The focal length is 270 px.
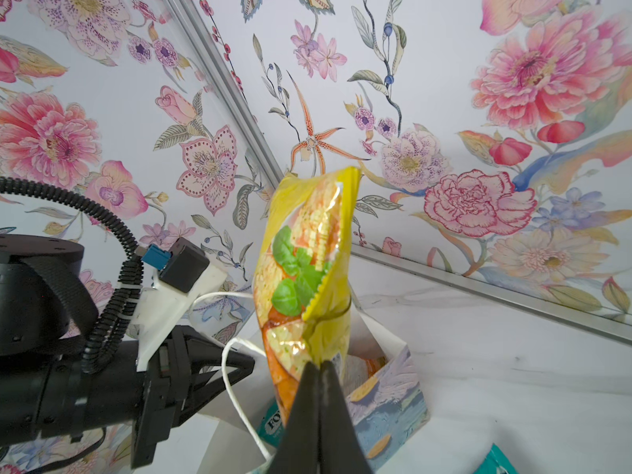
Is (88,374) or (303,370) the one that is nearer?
(303,370)

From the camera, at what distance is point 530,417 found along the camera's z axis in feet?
1.198

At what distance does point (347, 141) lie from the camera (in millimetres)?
487

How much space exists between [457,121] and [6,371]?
1.587 feet

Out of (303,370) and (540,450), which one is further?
(540,450)

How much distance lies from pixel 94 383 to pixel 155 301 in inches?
2.44

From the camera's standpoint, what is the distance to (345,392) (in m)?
0.377

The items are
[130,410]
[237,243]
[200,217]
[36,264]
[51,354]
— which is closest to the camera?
[36,264]

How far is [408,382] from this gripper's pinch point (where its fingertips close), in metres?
0.220

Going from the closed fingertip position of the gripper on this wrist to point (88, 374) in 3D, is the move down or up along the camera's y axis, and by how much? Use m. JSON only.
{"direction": "down", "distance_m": 0.045}

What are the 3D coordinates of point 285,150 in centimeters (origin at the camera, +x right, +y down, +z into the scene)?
(-7.1, -18.8, 60.6)

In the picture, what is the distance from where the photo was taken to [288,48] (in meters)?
0.416

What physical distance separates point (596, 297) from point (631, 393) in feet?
0.397

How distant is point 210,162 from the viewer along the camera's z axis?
1.863 ft

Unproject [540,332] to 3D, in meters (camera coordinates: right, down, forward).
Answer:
(0.350, 0.139, 0.420)

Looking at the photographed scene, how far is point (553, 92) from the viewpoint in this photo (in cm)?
27.7

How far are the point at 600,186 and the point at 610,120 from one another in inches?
3.19

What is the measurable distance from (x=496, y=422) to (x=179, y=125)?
69.0cm

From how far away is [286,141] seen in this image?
0.583m

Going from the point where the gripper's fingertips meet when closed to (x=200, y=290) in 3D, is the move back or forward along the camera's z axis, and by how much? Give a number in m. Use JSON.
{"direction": "forward", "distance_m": 0.128}

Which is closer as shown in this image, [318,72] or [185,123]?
[318,72]

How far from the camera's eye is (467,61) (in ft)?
0.980

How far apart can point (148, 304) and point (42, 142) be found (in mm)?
359

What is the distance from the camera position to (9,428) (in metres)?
0.170

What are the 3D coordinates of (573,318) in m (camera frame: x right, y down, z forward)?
(0.406, 0.119, 0.423)

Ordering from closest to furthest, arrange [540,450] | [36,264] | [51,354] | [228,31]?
1. [36,264]
2. [51,354]
3. [540,450]
4. [228,31]

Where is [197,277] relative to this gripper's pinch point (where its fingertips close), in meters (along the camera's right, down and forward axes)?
(-0.098, -0.015, 0.126)
